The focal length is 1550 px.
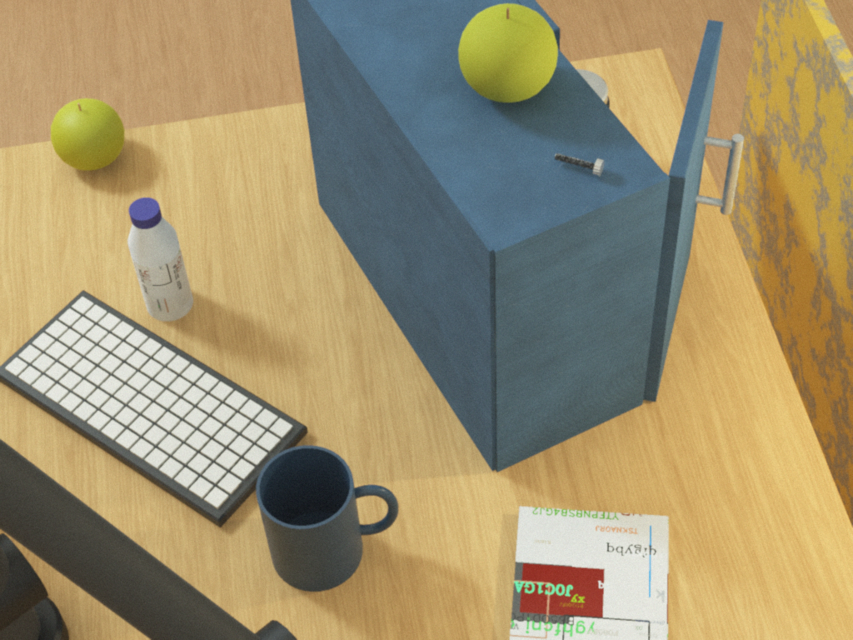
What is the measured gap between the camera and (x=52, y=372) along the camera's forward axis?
154.5 centimetres

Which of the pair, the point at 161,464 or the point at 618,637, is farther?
the point at 161,464

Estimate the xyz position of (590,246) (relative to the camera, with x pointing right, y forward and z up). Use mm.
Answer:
(135, 1274, 61)

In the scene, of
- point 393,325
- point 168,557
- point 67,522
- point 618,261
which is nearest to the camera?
point 67,522

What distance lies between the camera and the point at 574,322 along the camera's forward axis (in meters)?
1.347

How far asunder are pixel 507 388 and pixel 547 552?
15.8 centimetres

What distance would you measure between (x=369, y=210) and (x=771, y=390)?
431mm

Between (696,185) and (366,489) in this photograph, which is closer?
(366,489)

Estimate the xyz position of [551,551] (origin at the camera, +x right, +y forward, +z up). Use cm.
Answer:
(11.4, 140.7, -21.0)

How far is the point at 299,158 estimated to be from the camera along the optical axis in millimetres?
1735

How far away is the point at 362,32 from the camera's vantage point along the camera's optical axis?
1.381 m

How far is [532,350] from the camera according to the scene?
1346mm

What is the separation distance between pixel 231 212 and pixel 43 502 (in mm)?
626

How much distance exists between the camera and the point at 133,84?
107.21 inches

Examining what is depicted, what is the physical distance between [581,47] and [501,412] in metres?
1.469

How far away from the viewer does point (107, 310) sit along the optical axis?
159.4 centimetres

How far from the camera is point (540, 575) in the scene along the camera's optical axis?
4.567 feet
